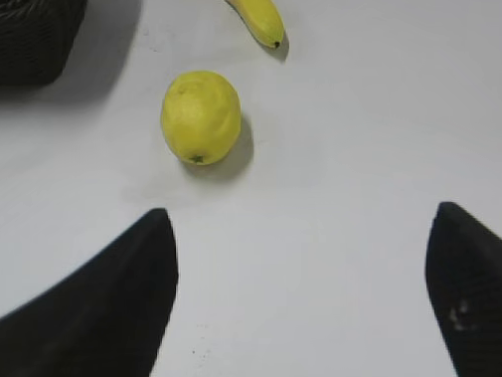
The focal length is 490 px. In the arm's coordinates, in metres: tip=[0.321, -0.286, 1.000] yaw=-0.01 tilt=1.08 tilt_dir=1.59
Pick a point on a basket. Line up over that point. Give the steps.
Basket: at (24, 56)
Spot straight below the gripper: below the image
Offset right in the image ~ -0.237 m
Offset up in the image ~ 0.257 m
Image right, in the arm's axes = (cos(yaw), sin(yaw)) = (cos(-0.01), sin(-0.01)) = (1.000, -0.010)
Image up, in the arm's axes = (-sin(yaw), cos(yaw)) = (0.010, 1.000)
Move = offset right * image right + offset up * image up = -0.237 * (1.000, -0.010) + 0.257 * (0.010, 1.000) = (-0.234, 0.259) m
New position = tip + move = (0.321, -0.286) + (-0.234, 0.259) = (0.087, -0.027) m
Length of the move = sqrt((-0.234)**2 + 0.259**2) = 0.349 m
Lined up to begin with (within 0.02 m)? 0.349 >= 0.02, so no
